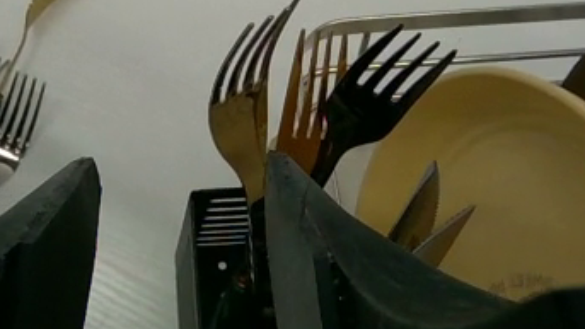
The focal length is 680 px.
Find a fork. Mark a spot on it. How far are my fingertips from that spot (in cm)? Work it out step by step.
Where the fingertips would meet: at (181, 170), depth ~ 14.9 cm
Fork: at (362, 113), depth ~ 22.4 cm
Forward = object depth - fingertip depth = 22.4 - 14.9 = 7.5 cm
Right of the fingertips ~ 5.7 cm
Down from the fingertips ~ -0.9 cm
Straight-line distance = sqrt(forward**2 + right**2 + down**2) = sqrt(7.5**2 + 5.7**2 + (-0.9)**2) = 9.5 cm
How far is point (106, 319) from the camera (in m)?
0.369
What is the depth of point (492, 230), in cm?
26.0
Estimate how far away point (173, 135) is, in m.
0.413
